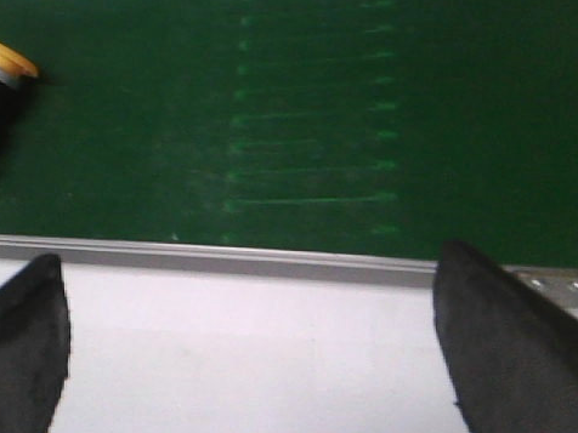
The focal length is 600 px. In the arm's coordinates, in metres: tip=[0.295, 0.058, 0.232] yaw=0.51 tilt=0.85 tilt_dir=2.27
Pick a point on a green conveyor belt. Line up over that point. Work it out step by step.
Green conveyor belt: pixel (396, 117)
Going straight down, the gripper lands at: (350, 382)
Offset right in the picture ~ 0.038 m
Offset up in the picture ~ 0.111 m
Picture right, in the arm's axes = (cos(yaw), sin(yaw)) = (cos(0.51), sin(0.51)) = (0.873, 0.488)
Picture up, in the arm's axes = (-sin(yaw), cos(yaw)) = (-0.488, 0.873)
Move = offset right * picture right + offset up * picture up = 0.038 * (0.873, 0.488) + 0.111 * (-0.488, 0.873) = (-0.021, 0.115) m
Target = tip + move = (0.295, 0.058) + (-0.021, 0.115) = (0.274, 0.173) m
Distance to move = sqrt((-0.021)**2 + 0.115**2) = 0.117 m
Lined up before moving (within 0.02 m)? 0.117 >= 0.02, so no
